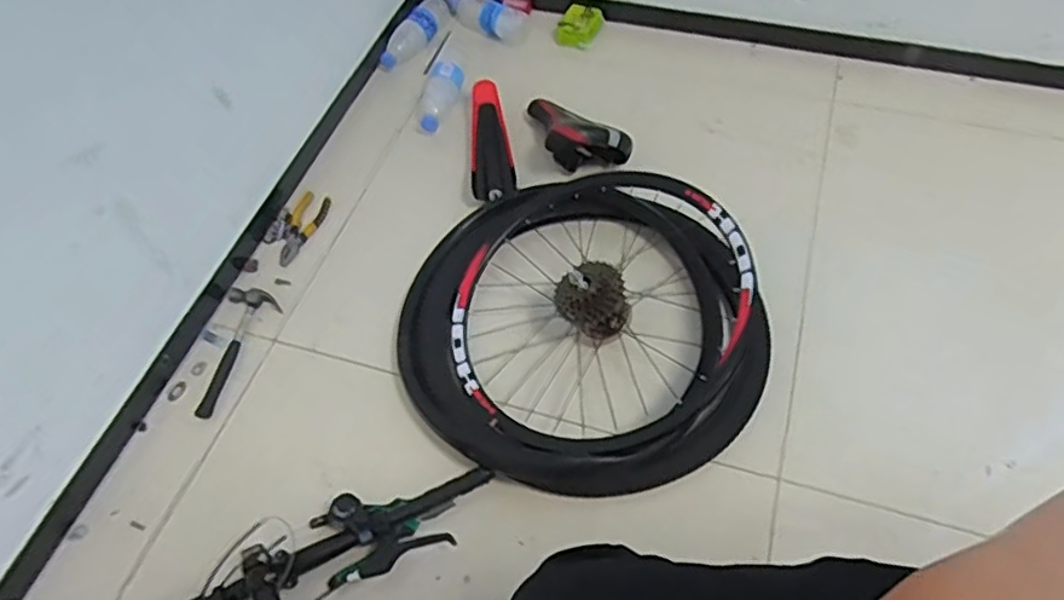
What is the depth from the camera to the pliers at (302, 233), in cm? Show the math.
Opposite edges: (330, 198), (279, 264)
Actual span across the line of sight: about 14.9 cm
Span in pixels = sqrt((330 - 279)^2 + (264 - 198)^2) = 83 px
Focal length: about 720 px
Depth = focal length * actual span / span in pixels = 720 * 14.9 / 83 = 129.3 cm
